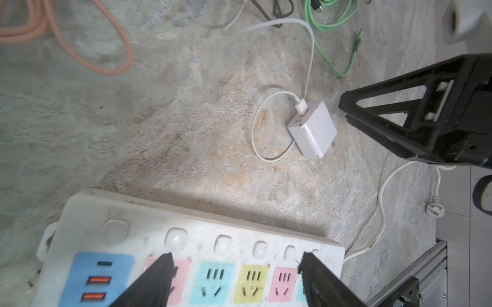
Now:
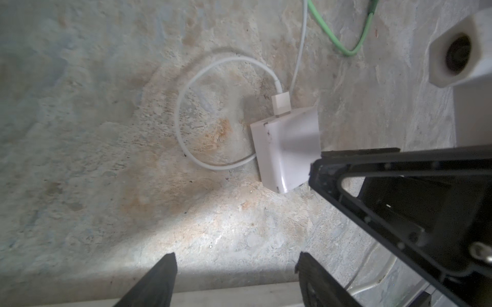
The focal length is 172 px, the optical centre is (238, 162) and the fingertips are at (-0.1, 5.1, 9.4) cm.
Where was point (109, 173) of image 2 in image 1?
[204, 132]
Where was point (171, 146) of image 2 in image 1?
[236, 121]
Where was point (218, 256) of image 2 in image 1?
[258, 200]
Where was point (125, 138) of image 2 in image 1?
[213, 113]
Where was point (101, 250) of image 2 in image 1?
[195, 179]
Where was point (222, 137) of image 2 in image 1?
[263, 120]
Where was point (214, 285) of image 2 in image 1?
[255, 221]
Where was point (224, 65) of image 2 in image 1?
[266, 77]
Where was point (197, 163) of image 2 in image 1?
[249, 134]
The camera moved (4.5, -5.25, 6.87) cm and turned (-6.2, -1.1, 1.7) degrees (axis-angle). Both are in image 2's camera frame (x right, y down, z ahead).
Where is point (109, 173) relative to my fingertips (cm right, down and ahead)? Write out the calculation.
Match in image 1: (204, 132)
Lens distortion: small
With the camera's turn undone = (204, 132) rotated by (6.2, 1.1, -1.7) degrees = (205, 114)
Disparity in x = 205 - 109 = 96 px
Pixels from centre = 205 - 238 = -33 px
Depth = (focal length × move right - pixels from centre × move ahead) / disparity = (172 × 4.5 - (-33) × 6.87) / 96 = (774 - (-226.71)) / 96 = 1000.71 / 96 = 10.4 cm
Right of the camera = (x - centre x) × depth / focal length = (109 - 238) × 10.4 / 172 = -7.8 cm
Down from the camera = (y - centre y) × depth / focal length = (173 - 162) × 10.4 / 172 = 0.7 cm
Offset = (right, down, depth) - fingertips = (-7.8, 0.7, 10.4) - (-0.1, 5.1, 9.4) = (-7.7, -4.4, 1.0) cm
If I closed now, would that point be between the fingertips? no
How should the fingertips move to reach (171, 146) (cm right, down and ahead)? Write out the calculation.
Match in image 1: (236, 121)
Lens distortion: small
With the camera's turn undone = (236, 121) rotated by (6.2, 1.1, -1.7) degrees = (238, 101)
Disparity in x = 238 - 171 = 67 px
Pixels from centre = 238 - 238 = 0 px
Depth = (focal length × move right - pixels from centre × move ahead) / disparity = (172 × 4.5 - 0 × 6.87) / 67 = (774 - 0) / 67 = 774 / 67 = 11.6 cm
Right of the camera = (x - centre x) × depth / focal length = (171 - 238) × 11.6 / 172 = -4.5 cm
Down from the camera = (y - centre y) × depth / focal length = (146 - 162) × 11.6 / 172 = -1.1 cm
Offset = (right, down, depth) - fingertips = (-4.5, -1.1, 11.6) - (-0.1, 5.1, 9.4) = (-4.4, -6.2, 2.2) cm
If I closed now, would that point be between the fingertips? no
